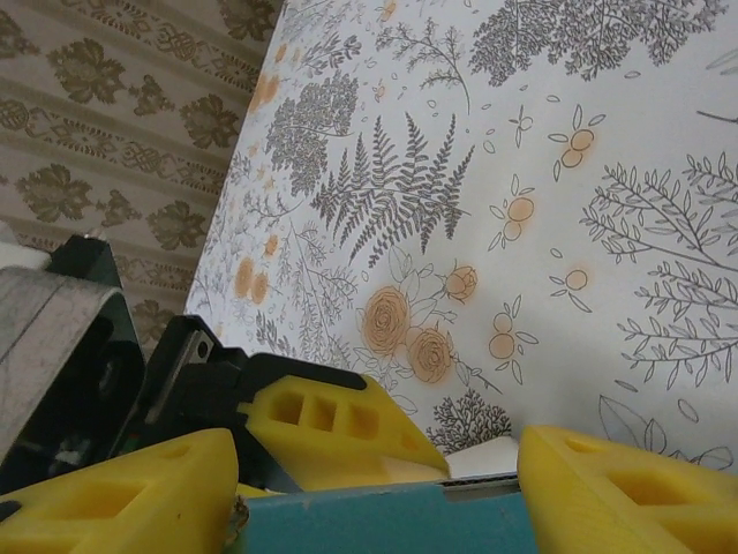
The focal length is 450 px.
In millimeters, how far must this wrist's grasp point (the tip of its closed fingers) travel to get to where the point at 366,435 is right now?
49

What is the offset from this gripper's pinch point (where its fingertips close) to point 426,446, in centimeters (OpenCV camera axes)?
(1.5, 1.6, 4.4)

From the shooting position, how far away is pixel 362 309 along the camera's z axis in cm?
27.7

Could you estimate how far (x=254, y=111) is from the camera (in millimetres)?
502

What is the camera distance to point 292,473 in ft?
0.47

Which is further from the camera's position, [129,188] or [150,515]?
[129,188]

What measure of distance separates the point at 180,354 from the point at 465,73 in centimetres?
20.4

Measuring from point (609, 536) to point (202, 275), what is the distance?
0.52 metres

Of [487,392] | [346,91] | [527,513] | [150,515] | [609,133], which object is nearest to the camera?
[150,515]

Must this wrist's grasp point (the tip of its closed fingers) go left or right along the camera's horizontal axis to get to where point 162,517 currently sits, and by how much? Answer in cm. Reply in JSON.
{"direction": "left", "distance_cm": 3.1}

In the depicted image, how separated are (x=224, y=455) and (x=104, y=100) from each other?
55.5cm

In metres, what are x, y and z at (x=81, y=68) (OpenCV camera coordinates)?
(-0.319, -0.227, 0.487)

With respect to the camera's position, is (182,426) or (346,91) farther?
(346,91)

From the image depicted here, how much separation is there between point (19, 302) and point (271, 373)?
0.08 metres

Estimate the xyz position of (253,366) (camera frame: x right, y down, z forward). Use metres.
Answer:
(-0.039, 0.029, 0.147)

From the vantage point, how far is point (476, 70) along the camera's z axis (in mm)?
240

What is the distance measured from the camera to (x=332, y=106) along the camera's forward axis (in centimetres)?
35.9

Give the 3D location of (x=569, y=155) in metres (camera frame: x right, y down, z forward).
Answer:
(0.083, -0.051, 0.188)

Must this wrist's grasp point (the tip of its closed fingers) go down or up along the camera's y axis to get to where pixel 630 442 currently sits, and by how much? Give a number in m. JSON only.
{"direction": "down", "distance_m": 0.020}

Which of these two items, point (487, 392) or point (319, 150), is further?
point (319, 150)

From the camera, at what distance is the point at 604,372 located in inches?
6.30

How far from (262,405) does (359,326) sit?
5.56 inches

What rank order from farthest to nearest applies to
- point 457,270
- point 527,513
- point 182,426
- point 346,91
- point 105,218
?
point 105,218
point 346,91
point 457,270
point 182,426
point 527,513

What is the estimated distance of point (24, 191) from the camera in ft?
1.63

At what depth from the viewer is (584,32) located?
0.635 feet

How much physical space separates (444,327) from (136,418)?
0.14 meters

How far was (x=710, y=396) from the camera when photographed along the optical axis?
0.14m
